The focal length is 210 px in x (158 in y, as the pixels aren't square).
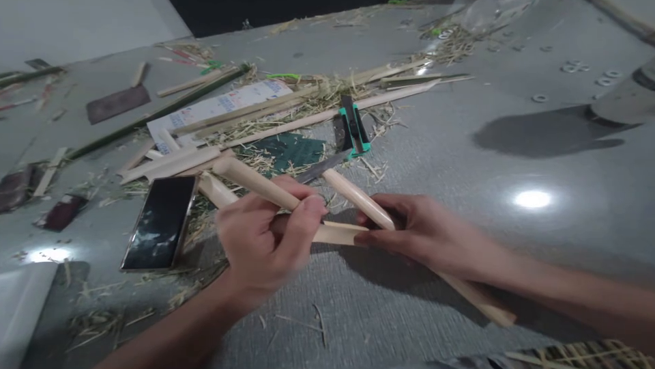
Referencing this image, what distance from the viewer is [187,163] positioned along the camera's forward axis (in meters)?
0.344

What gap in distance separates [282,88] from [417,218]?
1.302ft

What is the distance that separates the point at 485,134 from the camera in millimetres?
313

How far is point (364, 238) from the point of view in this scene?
0.755 ft

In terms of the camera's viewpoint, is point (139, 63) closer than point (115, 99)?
No

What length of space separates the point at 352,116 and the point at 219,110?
253 millimetres

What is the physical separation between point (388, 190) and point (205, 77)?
51.8 cm

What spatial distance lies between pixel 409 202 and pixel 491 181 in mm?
155

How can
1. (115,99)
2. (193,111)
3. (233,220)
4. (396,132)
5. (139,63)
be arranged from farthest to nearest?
(139,63), (115,99), (193,111), (396,132), (233,220)

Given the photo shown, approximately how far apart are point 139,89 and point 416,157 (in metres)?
0.644

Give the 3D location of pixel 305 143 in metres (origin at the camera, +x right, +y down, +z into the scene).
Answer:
(-0.036, -0.090, 0.346)

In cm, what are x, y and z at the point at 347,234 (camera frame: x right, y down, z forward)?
(2.1, 6.9, 22.9)

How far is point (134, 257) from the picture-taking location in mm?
283

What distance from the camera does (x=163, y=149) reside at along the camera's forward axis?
0.372 m

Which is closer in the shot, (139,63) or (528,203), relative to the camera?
(528,203)

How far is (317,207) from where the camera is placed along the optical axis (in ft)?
0.480

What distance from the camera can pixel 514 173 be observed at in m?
0.281

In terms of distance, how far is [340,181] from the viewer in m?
0.233

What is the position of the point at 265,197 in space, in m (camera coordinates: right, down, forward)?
(-0.035, 0.009, 0.124)

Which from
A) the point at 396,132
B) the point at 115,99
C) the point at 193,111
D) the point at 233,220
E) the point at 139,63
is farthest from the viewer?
the point at 139,63

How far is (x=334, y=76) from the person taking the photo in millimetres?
403

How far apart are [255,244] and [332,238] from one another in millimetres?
93

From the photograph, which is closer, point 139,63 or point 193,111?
point 193,111
